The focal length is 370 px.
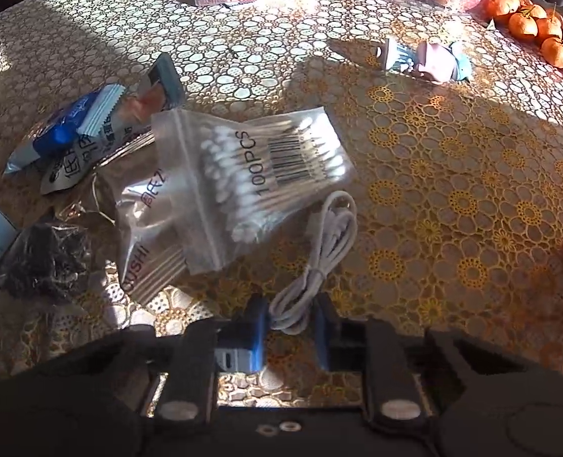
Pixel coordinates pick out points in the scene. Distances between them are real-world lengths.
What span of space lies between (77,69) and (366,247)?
292mm

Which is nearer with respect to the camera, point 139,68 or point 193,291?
point 193,291

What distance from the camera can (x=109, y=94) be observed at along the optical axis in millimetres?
211

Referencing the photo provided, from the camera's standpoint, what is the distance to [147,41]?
304 mm

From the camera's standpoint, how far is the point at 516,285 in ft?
0.585

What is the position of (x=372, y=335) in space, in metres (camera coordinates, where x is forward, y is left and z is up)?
(0.086, -0.022, -0.026)

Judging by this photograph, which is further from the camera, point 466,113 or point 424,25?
point 424,25

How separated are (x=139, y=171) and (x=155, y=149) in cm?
1.4

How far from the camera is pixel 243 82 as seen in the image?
0.867 feet

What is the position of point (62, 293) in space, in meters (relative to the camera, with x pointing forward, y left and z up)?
(0.158, 0.105, -0.032)

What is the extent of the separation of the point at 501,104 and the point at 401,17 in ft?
0.478

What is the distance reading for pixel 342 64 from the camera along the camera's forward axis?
0.914ft

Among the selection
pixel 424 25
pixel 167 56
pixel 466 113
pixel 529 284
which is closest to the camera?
pixel 529 284

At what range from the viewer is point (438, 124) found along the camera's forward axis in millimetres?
242

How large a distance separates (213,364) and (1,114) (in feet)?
1.082

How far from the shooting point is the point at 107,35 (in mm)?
317

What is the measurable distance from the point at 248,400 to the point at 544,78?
38.0 cm

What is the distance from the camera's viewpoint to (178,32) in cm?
30.9

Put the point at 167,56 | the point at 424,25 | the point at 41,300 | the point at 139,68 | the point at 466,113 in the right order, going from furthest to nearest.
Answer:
the point at 424,25, the point at 139,68, the point at 466,113, the point at 167,56, the point at 41,300

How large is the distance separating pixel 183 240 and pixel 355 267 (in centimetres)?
8.5

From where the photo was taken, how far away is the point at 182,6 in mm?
341

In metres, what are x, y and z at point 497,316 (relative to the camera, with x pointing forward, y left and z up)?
(0.170, -0.112, -0.047)

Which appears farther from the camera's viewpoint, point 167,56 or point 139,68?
point 139,68
